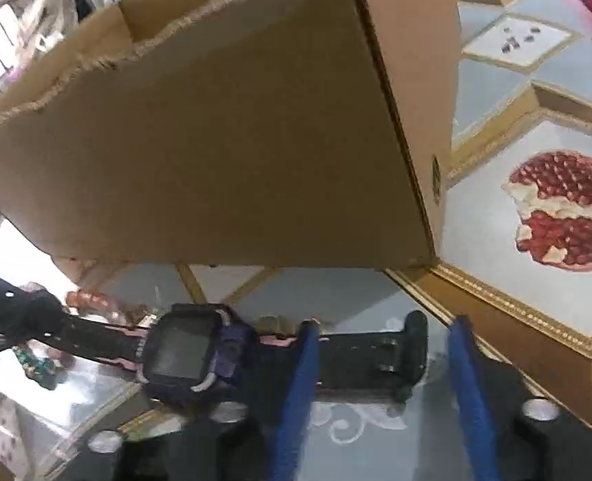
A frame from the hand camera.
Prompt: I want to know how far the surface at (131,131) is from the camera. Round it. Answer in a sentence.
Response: The depth of the surface at (131,131) is 5 in.

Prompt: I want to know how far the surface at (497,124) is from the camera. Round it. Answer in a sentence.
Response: The depth of the surface at (497,124) is 7 in.

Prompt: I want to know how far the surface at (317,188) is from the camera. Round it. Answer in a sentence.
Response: The depth of the surface at (317,188) is 5 in.

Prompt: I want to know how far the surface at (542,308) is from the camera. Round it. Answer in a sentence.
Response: The depth of the surface at (542,308) is 5 in.

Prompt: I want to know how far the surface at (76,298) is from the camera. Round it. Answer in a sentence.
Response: The depth of the surface at (76,298) is 9 in.

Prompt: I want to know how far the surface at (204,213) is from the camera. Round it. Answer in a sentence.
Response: The depth of the surface at (204,213) is 7 in.

